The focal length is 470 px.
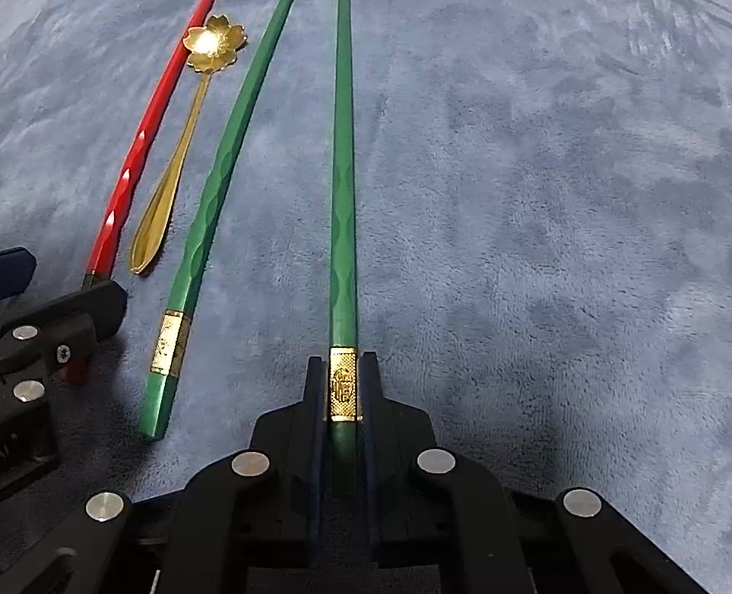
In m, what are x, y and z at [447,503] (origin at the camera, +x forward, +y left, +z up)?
(0.070, -0.013, -0.033)

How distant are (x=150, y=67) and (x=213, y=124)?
0.060 m

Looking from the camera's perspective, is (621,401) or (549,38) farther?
(549,38)

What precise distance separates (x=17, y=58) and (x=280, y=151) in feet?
0.732

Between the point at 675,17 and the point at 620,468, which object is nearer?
the point at 620,468

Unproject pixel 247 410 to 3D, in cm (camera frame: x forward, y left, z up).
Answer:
(12.8, 3.3, -3.2)

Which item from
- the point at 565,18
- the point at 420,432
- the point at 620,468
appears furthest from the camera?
the point at 565,18

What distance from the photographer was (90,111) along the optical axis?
17.9 cm

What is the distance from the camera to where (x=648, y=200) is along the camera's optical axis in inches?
5.28

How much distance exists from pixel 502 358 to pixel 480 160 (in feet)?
0.213

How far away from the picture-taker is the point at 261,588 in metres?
0.110

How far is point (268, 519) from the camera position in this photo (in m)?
0.067

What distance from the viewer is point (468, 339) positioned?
12.8 cm

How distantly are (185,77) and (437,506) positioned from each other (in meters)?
0.189

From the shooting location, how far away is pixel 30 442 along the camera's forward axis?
0.246ft

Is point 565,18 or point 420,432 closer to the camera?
point 420,432

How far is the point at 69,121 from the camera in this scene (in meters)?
0.178

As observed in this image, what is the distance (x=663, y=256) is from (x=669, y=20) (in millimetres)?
134

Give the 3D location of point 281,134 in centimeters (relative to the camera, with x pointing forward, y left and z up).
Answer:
(15.9, 3.0, 5.8)

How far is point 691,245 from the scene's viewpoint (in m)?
0.127

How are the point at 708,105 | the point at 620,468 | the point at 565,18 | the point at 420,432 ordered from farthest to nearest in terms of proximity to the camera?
the point at 565,18
the point at 708,105
the point at 620,468
the point at 420,432

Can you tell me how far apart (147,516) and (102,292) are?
0.088 m

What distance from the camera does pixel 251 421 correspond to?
0.415 feet
